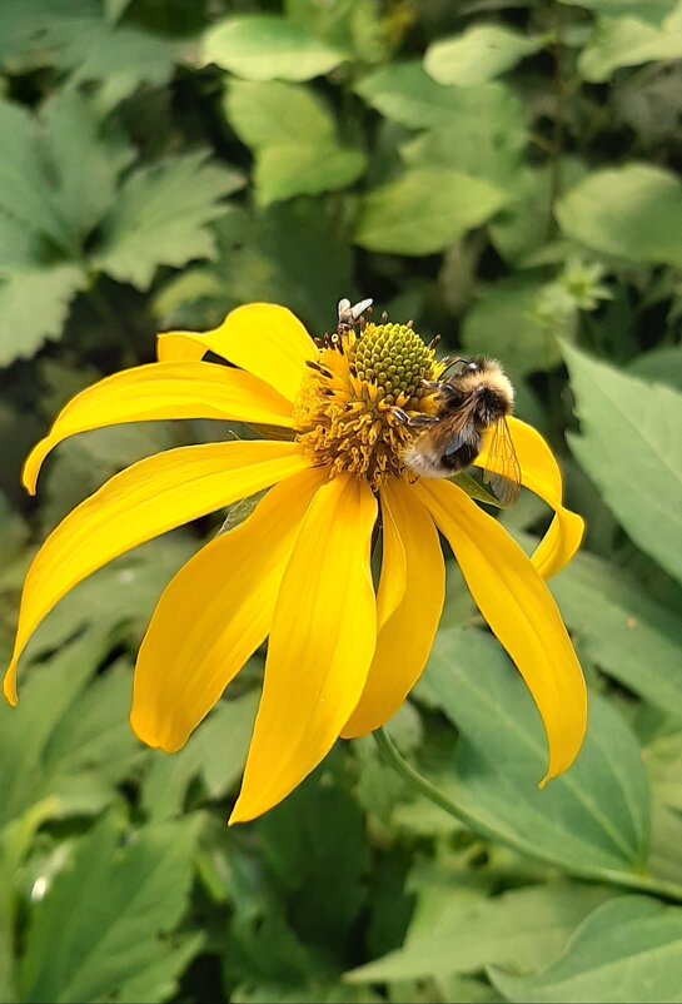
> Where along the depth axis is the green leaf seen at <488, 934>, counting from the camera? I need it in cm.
22.7 cm
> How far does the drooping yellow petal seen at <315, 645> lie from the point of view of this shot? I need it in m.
0.164 m
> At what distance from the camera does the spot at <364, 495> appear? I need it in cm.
18.3 cm
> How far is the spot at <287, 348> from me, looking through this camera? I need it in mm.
198 mm
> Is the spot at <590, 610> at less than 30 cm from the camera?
yes
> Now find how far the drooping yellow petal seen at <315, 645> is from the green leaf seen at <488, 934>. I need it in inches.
3.3 in
